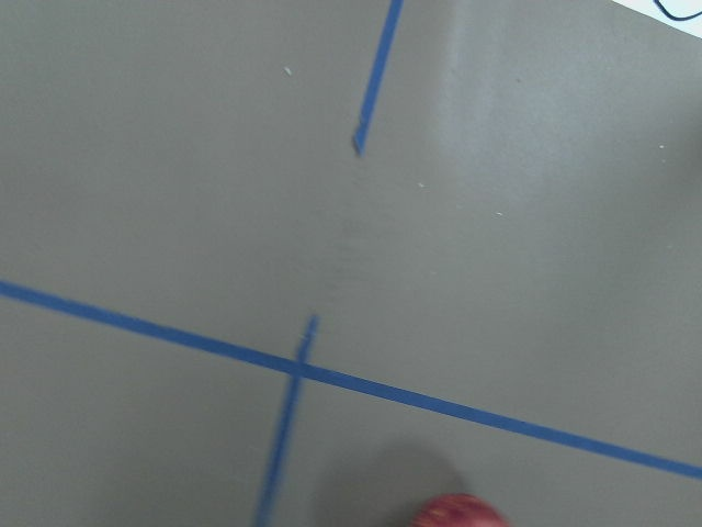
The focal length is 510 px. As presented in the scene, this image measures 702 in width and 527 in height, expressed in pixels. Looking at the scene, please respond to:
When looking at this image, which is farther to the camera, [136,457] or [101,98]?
[101,98]

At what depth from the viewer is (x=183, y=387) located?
0.347m

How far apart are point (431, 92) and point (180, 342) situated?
0.266m

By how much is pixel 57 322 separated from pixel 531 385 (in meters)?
0.345

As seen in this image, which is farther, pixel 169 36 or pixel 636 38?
pixel 636 38

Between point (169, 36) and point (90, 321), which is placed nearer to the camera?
point (90, 321)

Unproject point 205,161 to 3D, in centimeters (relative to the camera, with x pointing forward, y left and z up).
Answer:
(36.7, 10.5, 7.5)

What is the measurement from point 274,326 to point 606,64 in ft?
1.157

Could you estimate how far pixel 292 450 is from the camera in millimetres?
355

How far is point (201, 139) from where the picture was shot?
0.368 metres

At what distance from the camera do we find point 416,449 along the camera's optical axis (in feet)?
1.219

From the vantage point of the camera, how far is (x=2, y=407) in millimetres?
325

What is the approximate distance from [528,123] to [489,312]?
157 mm

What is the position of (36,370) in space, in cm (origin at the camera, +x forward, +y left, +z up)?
(33.2, 20.5, -6.8)

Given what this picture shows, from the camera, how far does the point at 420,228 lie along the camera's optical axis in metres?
0.391

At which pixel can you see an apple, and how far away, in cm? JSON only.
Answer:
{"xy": [461, 512], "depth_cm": 31.9}

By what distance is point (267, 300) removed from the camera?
0.364 m

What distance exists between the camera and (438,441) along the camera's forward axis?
0.376m
